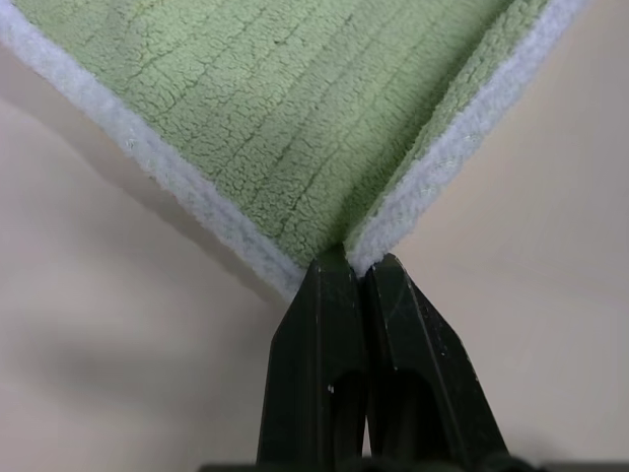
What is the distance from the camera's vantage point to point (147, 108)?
0.099 metres

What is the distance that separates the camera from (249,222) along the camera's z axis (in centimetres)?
9.5

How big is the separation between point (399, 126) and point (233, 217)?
0.046 metres

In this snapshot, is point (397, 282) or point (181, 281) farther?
point (181, 281)

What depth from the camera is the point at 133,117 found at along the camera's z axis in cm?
9.7

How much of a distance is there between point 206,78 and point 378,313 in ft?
0.238

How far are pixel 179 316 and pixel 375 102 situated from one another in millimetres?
73

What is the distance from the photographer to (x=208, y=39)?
0.103 metres

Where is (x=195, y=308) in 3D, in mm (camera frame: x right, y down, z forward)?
(-29, 18, 99)

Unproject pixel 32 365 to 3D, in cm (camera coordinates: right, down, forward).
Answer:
(-6.9, 3.2, 9.8)

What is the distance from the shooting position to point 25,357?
99 mm

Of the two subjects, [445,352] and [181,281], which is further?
[181,281]

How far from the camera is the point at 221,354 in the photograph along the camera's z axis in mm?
97

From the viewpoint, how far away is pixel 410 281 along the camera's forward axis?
0.075 metres

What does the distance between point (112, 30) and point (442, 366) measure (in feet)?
0.356

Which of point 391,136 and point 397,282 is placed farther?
point 391,136

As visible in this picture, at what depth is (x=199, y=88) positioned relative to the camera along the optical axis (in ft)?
0.329

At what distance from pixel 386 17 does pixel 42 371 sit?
126 millimetres

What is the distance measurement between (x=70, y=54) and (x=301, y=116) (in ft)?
0.197

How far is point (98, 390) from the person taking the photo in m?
0.098

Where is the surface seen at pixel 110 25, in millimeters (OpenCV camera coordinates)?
(-52, -53, 101)
